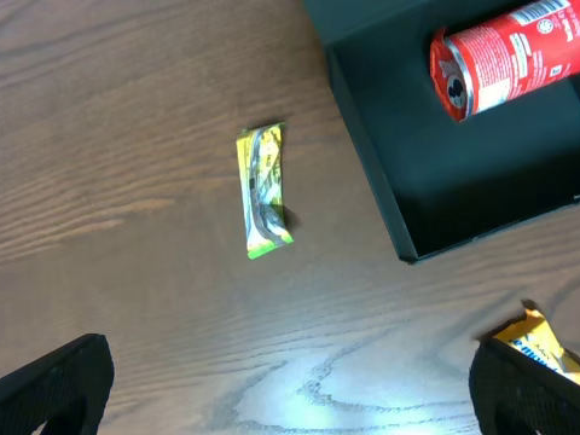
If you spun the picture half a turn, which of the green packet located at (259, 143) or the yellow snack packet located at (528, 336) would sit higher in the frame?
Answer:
The yellow snack packet.
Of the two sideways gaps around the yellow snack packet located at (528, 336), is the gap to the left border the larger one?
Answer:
Yes.
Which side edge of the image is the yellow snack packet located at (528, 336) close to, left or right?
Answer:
Right.
